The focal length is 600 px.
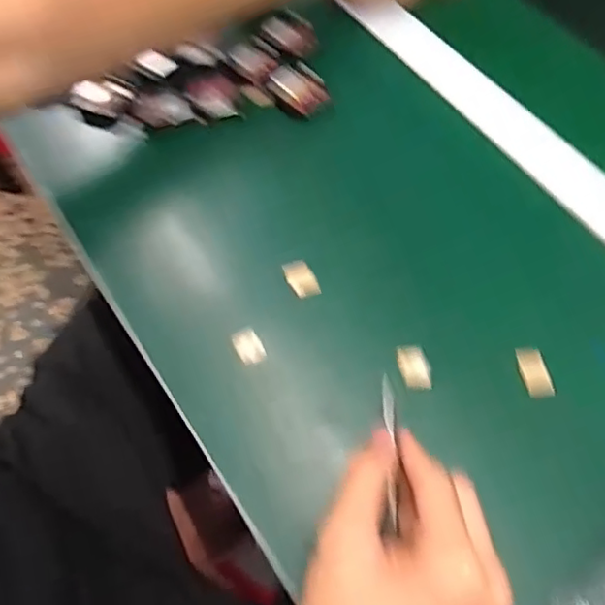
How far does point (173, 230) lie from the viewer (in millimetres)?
534

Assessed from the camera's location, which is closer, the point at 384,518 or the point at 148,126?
the point at 384,518

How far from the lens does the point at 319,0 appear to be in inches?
19.50

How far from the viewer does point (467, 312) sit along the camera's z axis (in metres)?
0.55

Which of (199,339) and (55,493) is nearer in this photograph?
(55,493)

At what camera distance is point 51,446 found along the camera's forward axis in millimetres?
526

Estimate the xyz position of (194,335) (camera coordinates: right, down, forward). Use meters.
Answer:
(-0.106, 0.033, 0.588)

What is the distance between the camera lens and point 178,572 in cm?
49.3

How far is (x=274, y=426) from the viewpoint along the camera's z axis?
24.01 inches

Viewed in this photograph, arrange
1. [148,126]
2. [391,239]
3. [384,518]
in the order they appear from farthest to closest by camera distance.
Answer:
[391,239], [148,126], [384,518]

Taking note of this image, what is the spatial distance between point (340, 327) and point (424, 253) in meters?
0.11

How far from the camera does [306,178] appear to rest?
508 mm

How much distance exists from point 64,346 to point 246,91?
0.29 meters

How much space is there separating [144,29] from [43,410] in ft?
1.12

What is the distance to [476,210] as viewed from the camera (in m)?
0.51

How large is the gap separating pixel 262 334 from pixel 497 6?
36.6 centimetres

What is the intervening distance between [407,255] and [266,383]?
0.626ft

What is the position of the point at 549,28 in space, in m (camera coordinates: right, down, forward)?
(0.220, -0.244, 0.533)

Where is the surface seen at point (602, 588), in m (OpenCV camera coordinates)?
(0.143, 0.136, 0.285)

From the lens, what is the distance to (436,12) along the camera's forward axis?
1.778 ft

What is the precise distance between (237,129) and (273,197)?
6.8cm

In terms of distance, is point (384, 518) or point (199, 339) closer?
point (384, 518)

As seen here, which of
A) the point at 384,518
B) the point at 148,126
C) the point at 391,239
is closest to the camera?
the point at 384,518
